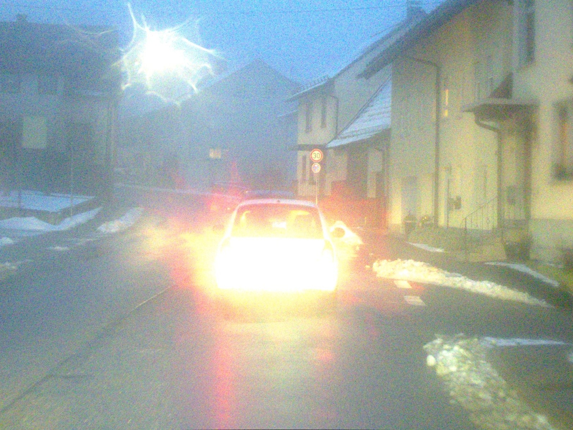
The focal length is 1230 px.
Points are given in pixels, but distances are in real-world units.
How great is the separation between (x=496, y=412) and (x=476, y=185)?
1001 inches

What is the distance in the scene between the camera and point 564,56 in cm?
2568

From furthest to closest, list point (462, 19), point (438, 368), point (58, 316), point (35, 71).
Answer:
point (35, 71) > point (462, 19) > point (58, 316) > point (438, 368)

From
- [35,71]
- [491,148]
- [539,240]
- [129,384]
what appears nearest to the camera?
[129,384]

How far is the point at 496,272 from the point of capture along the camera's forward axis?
78.4 ft

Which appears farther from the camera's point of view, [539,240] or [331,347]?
[539,240]

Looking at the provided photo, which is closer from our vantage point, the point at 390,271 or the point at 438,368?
the point at 438,368

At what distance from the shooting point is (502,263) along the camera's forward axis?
2549cm

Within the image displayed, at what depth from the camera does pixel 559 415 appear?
26.7ft

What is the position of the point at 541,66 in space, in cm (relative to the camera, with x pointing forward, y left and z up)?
(2760, -573, 331)

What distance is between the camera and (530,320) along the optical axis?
1722cm

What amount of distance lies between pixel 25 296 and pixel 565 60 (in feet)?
44.4

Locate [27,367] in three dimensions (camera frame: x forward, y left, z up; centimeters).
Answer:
(1049, 222, -129)

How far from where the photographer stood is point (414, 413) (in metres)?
8.68

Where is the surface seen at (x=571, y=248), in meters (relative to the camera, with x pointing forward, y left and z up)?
(24.53, -5.69, -0.66)

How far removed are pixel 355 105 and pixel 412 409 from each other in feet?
159

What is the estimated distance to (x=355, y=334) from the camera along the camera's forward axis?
43.2 feet

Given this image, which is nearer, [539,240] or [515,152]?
[539,240]

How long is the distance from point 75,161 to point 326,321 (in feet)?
143

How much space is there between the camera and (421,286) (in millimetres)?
21998

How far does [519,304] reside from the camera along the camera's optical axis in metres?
20.8

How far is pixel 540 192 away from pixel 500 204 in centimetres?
280

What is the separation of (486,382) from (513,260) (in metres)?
17.7
